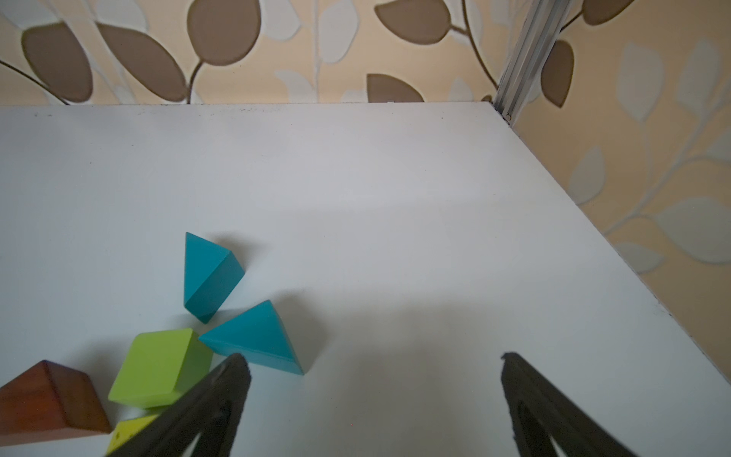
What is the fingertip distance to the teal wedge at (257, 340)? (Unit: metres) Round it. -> about 0.09m
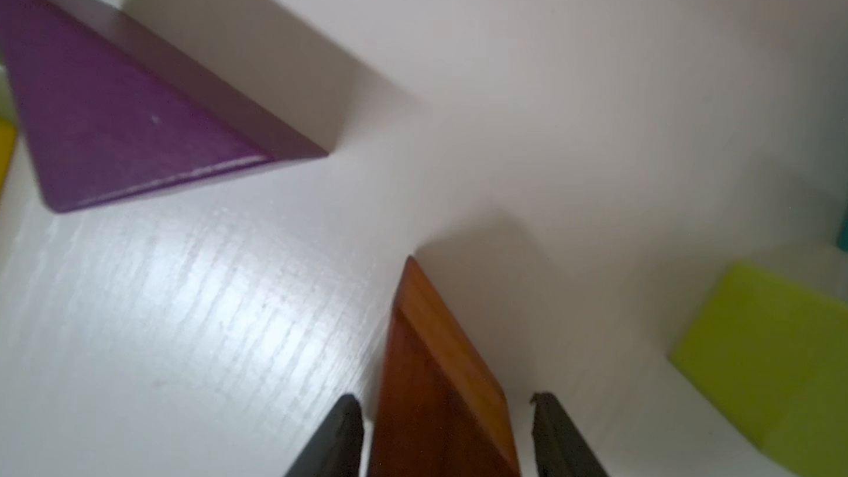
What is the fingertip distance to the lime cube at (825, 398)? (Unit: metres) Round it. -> about 0.08m
